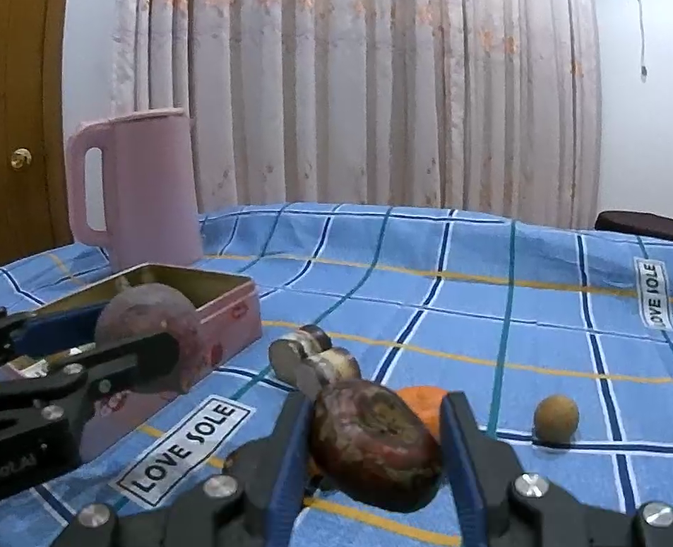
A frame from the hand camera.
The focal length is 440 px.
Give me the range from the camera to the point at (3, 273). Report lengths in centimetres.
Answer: 47.8cm
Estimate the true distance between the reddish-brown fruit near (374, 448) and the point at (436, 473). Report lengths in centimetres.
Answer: 1.9cm
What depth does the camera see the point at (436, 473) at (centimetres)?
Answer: 10.5cm
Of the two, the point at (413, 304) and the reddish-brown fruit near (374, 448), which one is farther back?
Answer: the point at (413, 304)
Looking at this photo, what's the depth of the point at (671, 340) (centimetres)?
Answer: 29.3cm
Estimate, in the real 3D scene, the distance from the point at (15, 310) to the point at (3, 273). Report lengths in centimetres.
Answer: 11.2cm
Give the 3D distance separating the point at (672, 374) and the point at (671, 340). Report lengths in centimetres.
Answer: 7.1cm
